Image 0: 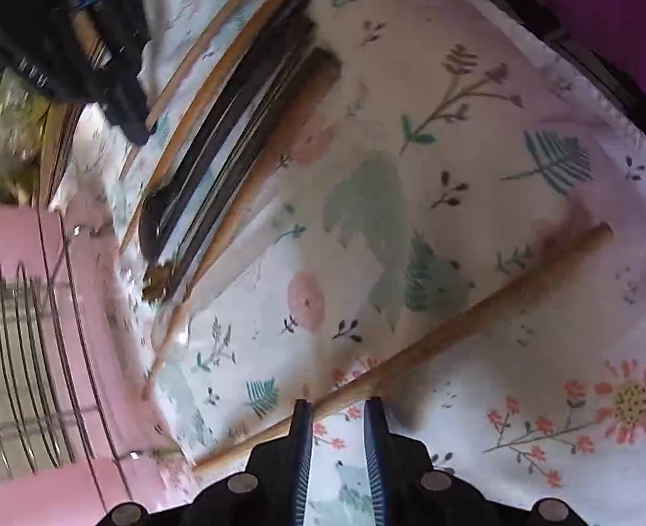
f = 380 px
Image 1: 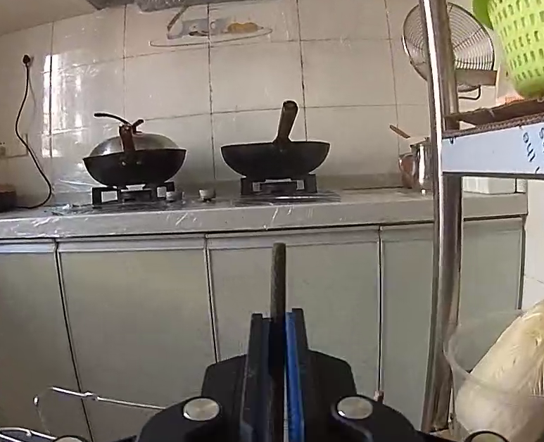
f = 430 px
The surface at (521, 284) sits 96.9 cm from the camera.
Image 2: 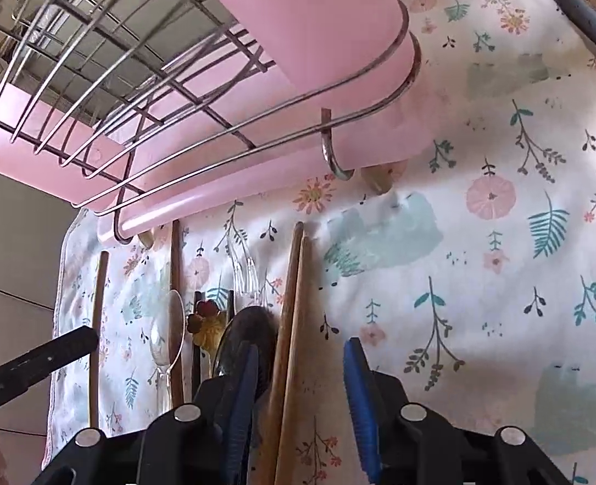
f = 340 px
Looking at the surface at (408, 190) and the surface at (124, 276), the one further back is the surface at (124, 276).
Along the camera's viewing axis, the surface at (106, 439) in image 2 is 6.2 cm out.
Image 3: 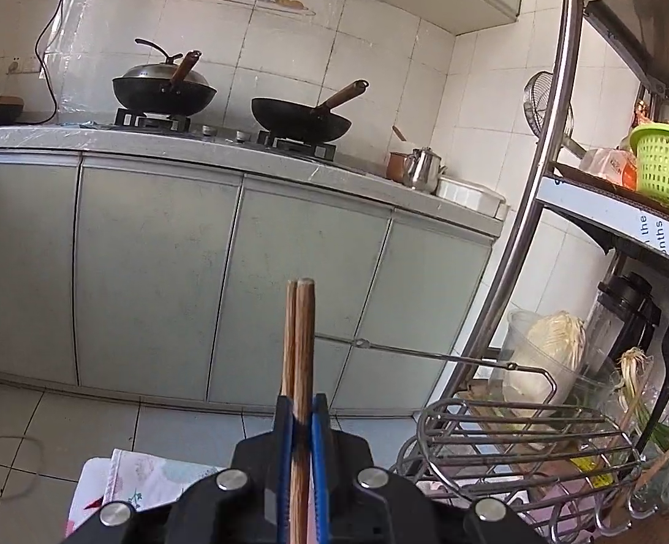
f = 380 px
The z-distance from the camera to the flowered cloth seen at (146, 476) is 28.2 cm.
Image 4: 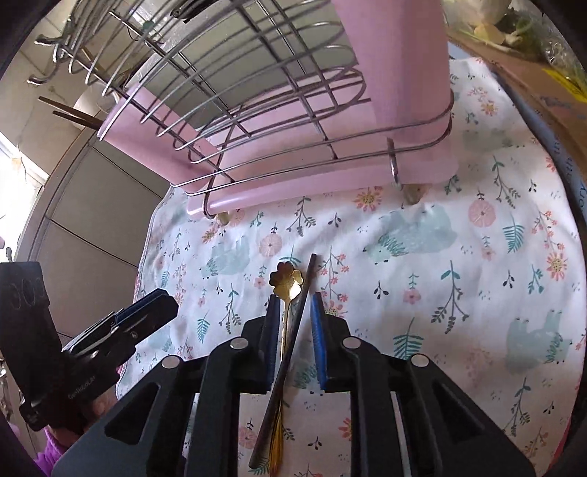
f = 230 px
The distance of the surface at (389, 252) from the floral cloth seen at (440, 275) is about 4.0 cm.
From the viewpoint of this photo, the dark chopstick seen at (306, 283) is 16.2 cm away.
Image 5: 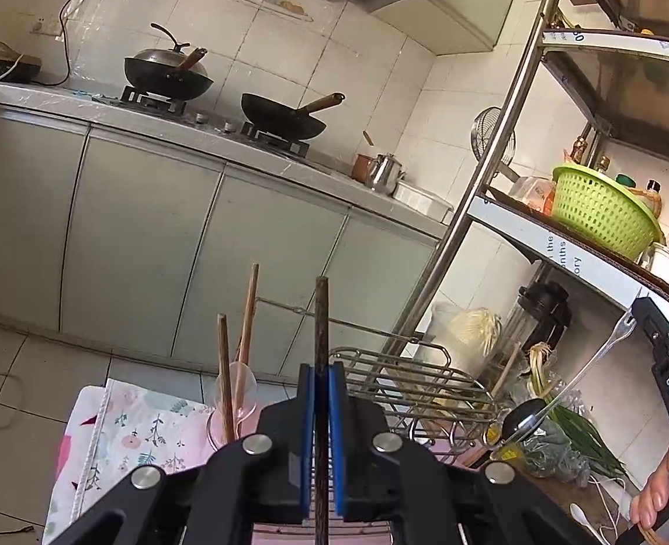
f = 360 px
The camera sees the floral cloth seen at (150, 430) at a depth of 35.8 cm.
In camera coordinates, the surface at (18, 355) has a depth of 79.4 cm.
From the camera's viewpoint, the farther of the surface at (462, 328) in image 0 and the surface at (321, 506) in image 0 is the surface at (321, 506) in image 0.
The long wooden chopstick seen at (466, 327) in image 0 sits 9.8 cm from the camera.
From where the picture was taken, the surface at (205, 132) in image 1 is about 152.9 cm away.
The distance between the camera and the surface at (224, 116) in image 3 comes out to 128.5 cm.
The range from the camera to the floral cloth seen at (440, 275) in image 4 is 12.1 cm.
